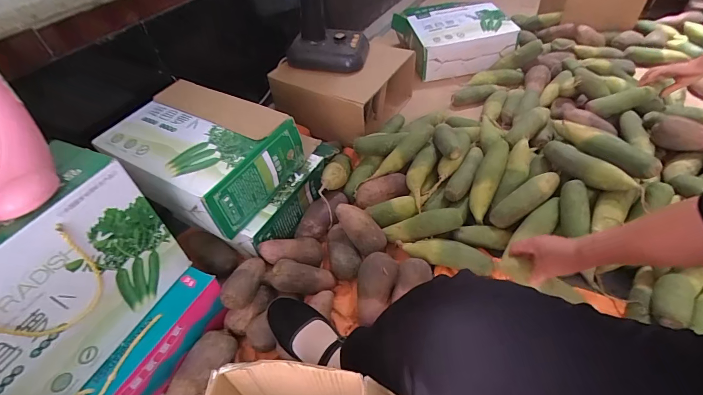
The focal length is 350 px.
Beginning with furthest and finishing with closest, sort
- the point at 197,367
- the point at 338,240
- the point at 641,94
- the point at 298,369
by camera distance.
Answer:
1. the point at 641,94
2. the point at 338,240
3. the point at 197,367
4. the point at 298,369

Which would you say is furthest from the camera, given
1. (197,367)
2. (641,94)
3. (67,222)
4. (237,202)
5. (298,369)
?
(641,94)

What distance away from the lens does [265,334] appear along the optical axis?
684 mm

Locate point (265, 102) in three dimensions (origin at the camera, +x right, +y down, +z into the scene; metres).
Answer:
(-0.298, -0.331, 1.224)

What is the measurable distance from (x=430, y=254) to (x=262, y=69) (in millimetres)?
834

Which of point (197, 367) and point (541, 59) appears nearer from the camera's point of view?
point (197, 367)

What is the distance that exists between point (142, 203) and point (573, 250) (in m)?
0.673

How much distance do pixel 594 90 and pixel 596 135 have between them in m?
0.420

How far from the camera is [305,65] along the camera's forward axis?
114.3 cm

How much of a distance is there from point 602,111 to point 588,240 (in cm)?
72.3

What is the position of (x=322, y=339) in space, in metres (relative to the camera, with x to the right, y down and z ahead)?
(-0.049, 0.241, 0.598)

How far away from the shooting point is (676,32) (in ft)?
4.760

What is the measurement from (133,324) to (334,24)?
4.261ft

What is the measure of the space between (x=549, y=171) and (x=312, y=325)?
65.1 cm

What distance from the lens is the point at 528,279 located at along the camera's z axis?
23.77 inches

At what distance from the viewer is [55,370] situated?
508 mm

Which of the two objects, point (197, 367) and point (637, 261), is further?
point (197, 367)

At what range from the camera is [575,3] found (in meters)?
1.361

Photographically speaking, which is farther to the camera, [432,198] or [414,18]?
[414,18]

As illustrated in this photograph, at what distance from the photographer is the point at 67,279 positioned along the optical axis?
49.1 centimetres

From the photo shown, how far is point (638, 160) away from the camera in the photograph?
0.719 meters

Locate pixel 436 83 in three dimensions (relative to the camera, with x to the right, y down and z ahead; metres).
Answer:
(0.332, -0.445, 1.379)

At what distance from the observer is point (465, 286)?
299 millimetres
